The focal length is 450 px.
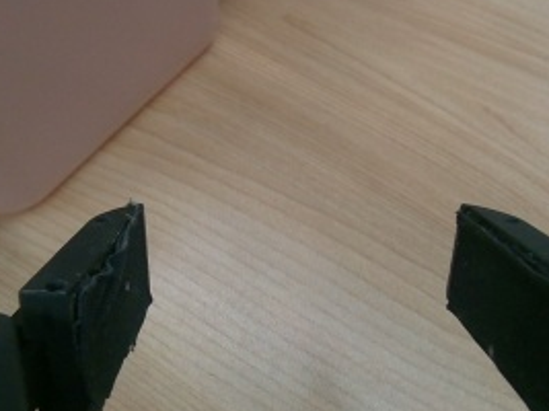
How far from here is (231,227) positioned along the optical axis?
0.182m

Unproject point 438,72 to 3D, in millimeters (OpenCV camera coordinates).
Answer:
(85, -69, 234)

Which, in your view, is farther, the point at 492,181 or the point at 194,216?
the point at 492,181

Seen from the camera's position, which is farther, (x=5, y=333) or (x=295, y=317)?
(x=295, y=317)

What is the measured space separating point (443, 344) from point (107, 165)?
0.499 feet

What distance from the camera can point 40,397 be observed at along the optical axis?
6.6 centimetres

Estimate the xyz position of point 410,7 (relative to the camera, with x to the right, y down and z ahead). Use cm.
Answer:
(7.8, -11.4, 25.8)

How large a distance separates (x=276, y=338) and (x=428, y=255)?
7.1 cm

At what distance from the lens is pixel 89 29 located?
154 mm

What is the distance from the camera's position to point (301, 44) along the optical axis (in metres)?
0.236

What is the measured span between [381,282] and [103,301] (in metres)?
0.126

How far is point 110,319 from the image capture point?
0.075 metres

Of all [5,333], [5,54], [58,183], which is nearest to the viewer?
[5,333]

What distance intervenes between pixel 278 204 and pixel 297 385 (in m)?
0.071

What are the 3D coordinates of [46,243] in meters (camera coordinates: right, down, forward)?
(-0.089, 0.015, 0.171)

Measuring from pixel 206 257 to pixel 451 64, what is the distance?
16.6cm

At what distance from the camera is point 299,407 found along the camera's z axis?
152 mm

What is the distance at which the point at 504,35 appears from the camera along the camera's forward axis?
0.253 m

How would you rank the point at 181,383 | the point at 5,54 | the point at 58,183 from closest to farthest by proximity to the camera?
the point at 5,54
the point at 181,383
the point at 58,183

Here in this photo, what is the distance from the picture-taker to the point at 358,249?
18.2 cm

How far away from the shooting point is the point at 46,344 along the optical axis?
6.4 cm

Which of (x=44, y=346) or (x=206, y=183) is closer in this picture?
(x=44, y=346)
